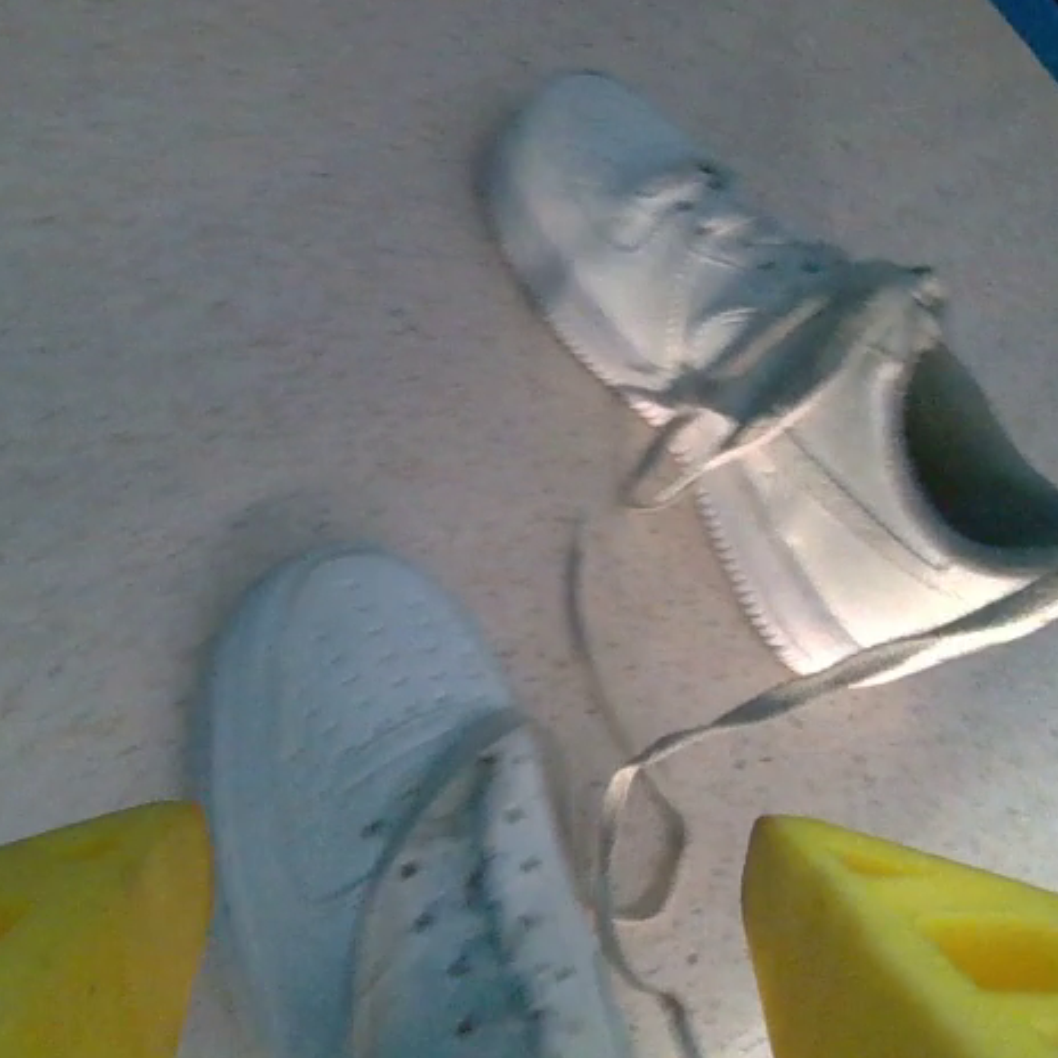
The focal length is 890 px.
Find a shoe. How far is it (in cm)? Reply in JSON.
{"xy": [872, 507], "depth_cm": 28.5}
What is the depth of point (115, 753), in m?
0.271
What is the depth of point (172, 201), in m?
0.343
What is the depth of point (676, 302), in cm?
32.2
